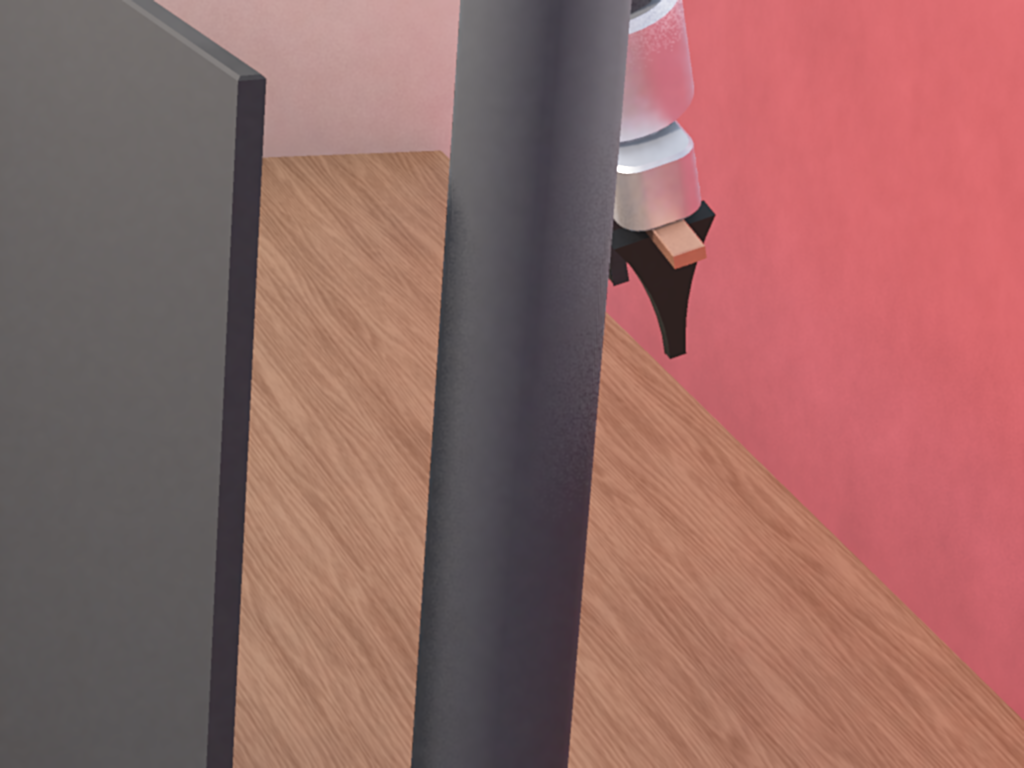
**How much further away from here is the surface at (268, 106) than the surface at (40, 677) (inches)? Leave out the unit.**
46.6

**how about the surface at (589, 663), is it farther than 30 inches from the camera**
Yes.

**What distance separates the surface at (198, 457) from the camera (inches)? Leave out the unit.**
39.0

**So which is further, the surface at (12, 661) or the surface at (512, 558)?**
surface at (12, 661)

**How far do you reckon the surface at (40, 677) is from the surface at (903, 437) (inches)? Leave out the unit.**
37.1

